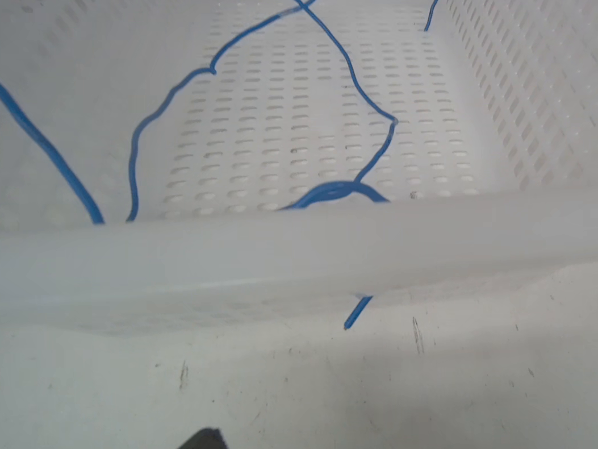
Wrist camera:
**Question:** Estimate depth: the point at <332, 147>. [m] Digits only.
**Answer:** 0.255

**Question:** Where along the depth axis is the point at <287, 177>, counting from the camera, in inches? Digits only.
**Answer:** 9.7

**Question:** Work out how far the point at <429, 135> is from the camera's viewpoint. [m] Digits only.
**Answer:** 0.248

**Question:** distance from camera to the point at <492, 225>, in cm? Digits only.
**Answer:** 8.9

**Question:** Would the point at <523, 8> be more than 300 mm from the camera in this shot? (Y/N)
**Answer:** N

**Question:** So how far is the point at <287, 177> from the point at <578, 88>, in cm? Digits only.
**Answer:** 16.7

